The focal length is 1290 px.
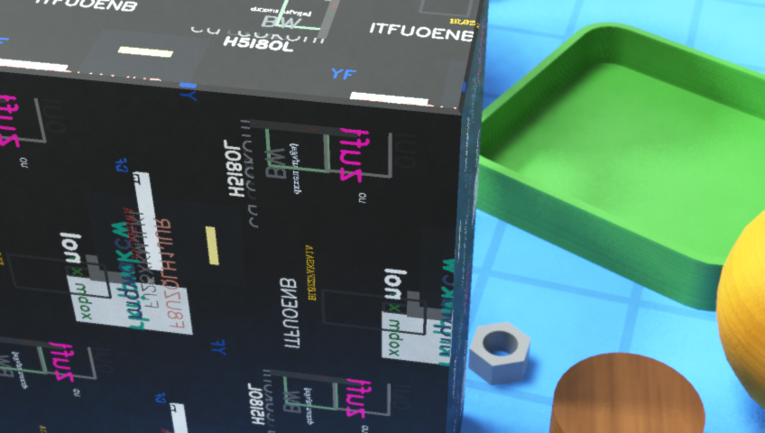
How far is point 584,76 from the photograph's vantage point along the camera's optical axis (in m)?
0.484

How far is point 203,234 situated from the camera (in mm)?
257

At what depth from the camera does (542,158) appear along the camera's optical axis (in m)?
0.446

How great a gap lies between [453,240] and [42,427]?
121mm

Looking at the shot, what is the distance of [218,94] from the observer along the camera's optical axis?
0.768ft

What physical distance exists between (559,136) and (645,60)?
0.175 ft

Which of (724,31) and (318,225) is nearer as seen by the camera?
(318,225)

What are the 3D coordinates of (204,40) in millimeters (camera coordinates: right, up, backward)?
(-34, 34, -245)

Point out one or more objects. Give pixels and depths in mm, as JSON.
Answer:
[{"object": "tray", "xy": [631, 157], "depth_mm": 447}]

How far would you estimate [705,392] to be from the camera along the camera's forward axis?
368mm

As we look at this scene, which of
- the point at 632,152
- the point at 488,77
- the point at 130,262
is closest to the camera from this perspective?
the point at 130,262

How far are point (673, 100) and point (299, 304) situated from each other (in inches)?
9.77

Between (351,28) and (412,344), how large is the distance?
67 mm

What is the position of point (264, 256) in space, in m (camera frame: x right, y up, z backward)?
(-0.024, -0.008, -0.259)

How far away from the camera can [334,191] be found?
24.5cm

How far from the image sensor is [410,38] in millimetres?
246

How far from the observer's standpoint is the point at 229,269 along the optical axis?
26.3cm
